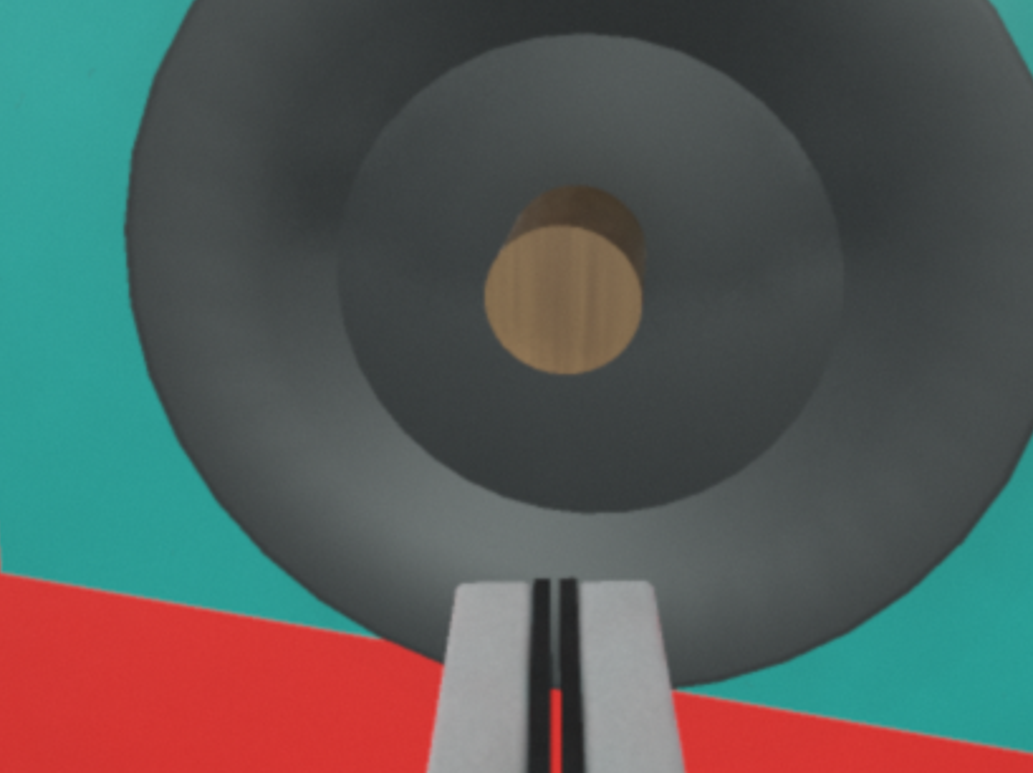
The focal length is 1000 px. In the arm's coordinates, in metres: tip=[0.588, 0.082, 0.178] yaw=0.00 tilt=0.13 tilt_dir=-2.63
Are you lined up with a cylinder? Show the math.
Cylinder: at (569, 281)
Where the gripper would land: (627, 198)
Offset right in the picture ≈ -0.012 m
Offset up in the picture ≈ -0.011 m
Picture right, in the arm's axes = (cos(yaw), sin(yaw)) = (cos(0.00), sin(0.00)) = (1.000, 0.000)
Picture up, in the arm's axes = (-sin(yaw), cos(yaw)) = (0.000, 1.000)
Move = offset right × picture right + offset up × picture up = -0.012 × (1.000, 0.000) + (-0.011) × (0.000, 1.000) = (-0.012, -0.011) m
Goal = tip + move = (0.588, 0.082) + (-0.012, -0.011) = (0.576, 0.071) m
Length of the move = √((-0.012)² + (-0.011)²) = 0.016 m
Lined up (within 0.02 m)? 0.016 < 0.02, so yes
